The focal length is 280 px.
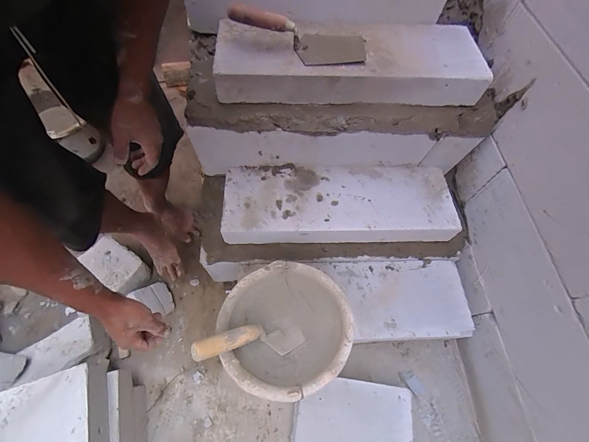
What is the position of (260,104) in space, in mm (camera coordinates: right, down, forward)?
(-78, -268, 640)

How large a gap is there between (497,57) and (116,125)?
35.69 inches

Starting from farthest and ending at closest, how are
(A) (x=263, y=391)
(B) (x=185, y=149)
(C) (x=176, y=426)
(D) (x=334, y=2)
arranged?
(B) (x=185, y=149) → (C) (x=176, y=426) → (D) (x=334, y=2) → (A) (x=263, y=391)

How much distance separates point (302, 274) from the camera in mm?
603

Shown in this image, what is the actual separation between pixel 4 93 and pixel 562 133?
940 mm

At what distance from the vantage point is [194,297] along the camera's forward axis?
911mm

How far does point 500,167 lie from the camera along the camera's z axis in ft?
2.262

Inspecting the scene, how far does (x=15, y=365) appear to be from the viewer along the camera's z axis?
68.5 centimetres

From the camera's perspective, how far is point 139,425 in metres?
0.732

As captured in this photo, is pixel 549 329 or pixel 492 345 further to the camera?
pixel 492 345

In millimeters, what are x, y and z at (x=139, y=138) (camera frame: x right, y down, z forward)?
(-303, -162, 548)

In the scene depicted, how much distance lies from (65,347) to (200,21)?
919mm

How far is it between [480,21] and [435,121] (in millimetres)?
375

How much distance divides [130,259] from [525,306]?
104.9cm

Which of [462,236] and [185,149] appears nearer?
[462,236]

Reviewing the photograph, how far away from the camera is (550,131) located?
0.557 m

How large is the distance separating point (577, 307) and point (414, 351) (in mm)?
457

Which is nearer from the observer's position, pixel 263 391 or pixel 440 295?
pixel 263 391

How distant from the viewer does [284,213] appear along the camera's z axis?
716 mm

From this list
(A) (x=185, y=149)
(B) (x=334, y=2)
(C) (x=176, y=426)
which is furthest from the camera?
(A) (x=185, y=149)

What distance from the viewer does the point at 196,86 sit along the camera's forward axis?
0.697m

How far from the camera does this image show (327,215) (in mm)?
720

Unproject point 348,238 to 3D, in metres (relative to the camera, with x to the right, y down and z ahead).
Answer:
(0.143, 0.048, 0.741)
